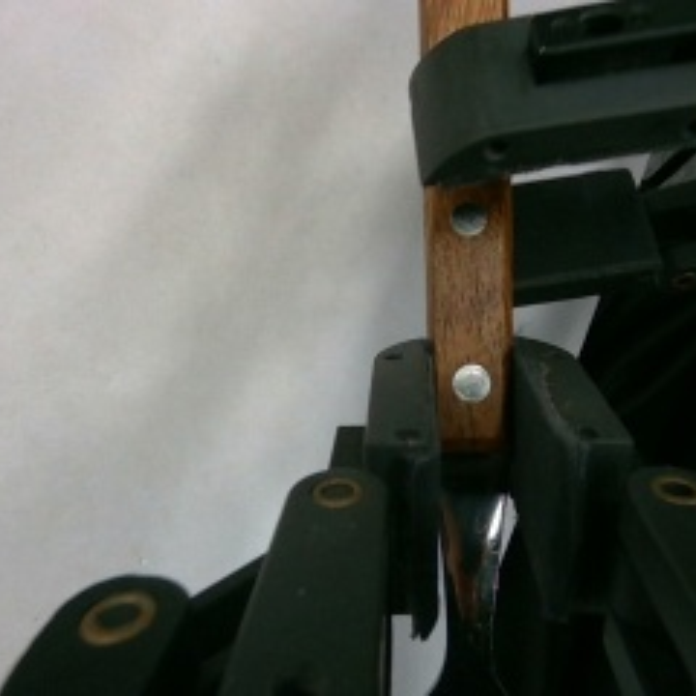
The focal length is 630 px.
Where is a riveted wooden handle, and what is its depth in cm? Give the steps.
Position in the image: (465, 256)
Opposite edges: (430, 317), (511, 315)
Size in the image = √((511 − 430)² + (317 − 315)²) = 81 px
Real size ≈ 1.2 cm
Distance = focal length × real size / size in the image = 630 × 1.2 / 81 = 9.3 cm
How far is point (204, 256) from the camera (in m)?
0.15
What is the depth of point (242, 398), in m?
0.14
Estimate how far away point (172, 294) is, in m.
0.14
